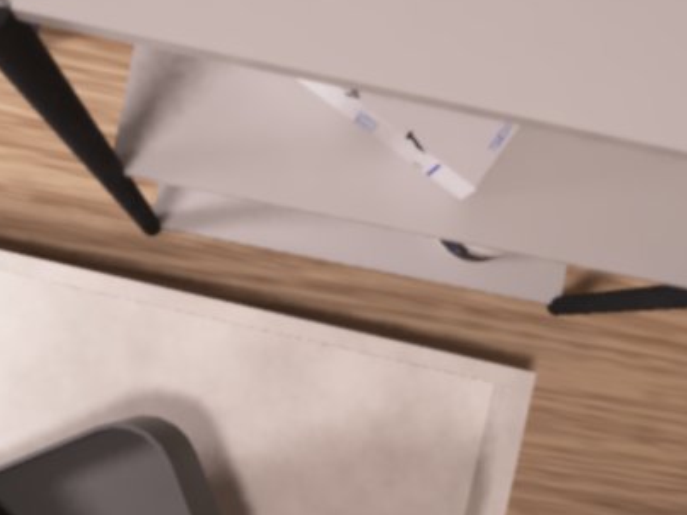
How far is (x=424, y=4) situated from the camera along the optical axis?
1.029 ft

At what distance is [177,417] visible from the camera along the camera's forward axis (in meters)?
0.937

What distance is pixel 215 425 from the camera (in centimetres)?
93.8

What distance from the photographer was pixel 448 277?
948 mm

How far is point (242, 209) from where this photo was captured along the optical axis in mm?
940

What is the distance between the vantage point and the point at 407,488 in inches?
37.23

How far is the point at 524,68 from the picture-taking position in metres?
0.315

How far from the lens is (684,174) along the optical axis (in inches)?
25.21

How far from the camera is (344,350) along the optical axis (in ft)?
3.108
